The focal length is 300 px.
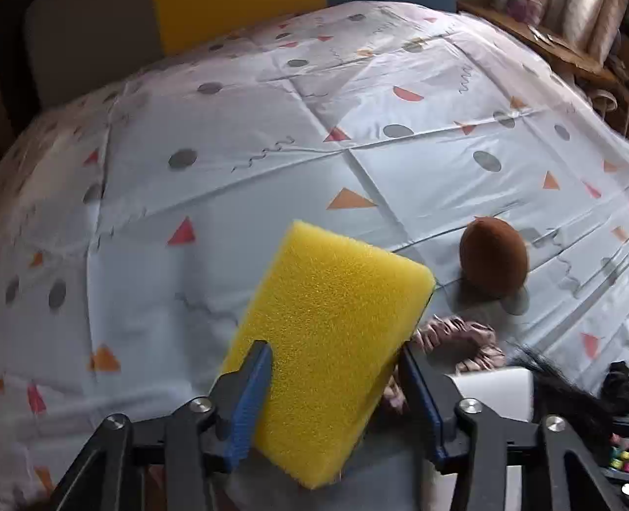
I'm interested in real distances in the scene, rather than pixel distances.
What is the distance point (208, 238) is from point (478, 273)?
18.4 cm

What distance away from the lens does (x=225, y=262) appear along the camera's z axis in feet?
0.653

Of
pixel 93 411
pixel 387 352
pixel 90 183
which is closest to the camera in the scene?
pixel 387 352

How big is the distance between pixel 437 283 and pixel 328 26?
0.501m

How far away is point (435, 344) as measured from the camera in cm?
15.3

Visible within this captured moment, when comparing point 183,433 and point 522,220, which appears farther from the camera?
point 522,220

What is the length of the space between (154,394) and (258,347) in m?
0.101

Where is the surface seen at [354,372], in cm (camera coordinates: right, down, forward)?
(1.4, 4.2, 10.2)

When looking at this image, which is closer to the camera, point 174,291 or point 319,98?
point 174,291

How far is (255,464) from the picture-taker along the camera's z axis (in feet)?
0.430

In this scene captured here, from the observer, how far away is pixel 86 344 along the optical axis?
0.167 meters

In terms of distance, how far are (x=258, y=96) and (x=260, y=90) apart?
13mm

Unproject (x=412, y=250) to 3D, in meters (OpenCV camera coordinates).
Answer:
(0.067, -0.004, 0.200)

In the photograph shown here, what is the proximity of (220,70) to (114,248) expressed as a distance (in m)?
0.283

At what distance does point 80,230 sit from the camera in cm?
22.1

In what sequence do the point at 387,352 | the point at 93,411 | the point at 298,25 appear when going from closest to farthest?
the point at 387,352
the point at 93,411
the point at 298,25

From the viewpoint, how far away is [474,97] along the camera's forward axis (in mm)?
300

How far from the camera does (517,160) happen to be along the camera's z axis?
0.826 feet

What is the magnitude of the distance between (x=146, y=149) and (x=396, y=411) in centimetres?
32.3

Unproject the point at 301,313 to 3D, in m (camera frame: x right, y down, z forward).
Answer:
(-0.005, 0.023, 0.117)

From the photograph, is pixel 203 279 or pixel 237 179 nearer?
pixel 203 279

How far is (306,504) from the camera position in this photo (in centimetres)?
11.9

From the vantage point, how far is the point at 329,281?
0.387ft
